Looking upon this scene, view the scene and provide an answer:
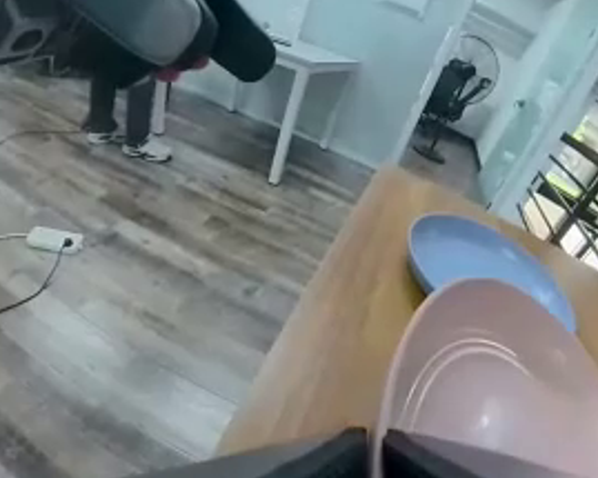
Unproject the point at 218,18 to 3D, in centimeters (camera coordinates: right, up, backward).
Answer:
(-4.3, 10.9, -15.8)

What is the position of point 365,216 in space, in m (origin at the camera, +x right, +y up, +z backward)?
(0.092, 0.032, -0.467)

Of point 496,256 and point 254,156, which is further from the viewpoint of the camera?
point 254,156

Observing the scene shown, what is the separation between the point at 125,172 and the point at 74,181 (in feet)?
0.907

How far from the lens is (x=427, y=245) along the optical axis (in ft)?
1.371

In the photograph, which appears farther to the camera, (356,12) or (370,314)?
(356,12)

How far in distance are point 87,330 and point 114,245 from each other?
1.420 feet

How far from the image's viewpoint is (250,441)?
0.198 m

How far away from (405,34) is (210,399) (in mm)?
2547

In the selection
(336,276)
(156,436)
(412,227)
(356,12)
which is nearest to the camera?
(336,276)

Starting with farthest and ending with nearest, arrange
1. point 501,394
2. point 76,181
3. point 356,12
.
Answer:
point 356,12 > point 76,181 > point 501,394

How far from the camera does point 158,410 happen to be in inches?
35.52

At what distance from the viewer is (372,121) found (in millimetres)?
2614

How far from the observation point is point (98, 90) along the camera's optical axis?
74.31 inches

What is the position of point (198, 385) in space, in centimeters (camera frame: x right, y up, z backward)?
(-32.3, -44.3, -99.7)

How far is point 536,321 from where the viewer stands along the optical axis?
17.0 cm

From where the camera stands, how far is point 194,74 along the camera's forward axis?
300.0 cm

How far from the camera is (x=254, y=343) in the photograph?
1.172 m

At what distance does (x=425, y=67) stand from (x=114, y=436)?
8.910 ft

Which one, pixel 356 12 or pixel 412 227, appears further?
pixel 356 12

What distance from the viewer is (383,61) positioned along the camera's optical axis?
7.750ft

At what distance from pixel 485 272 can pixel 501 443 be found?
326 mm

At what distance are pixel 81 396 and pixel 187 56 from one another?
43.03 inches
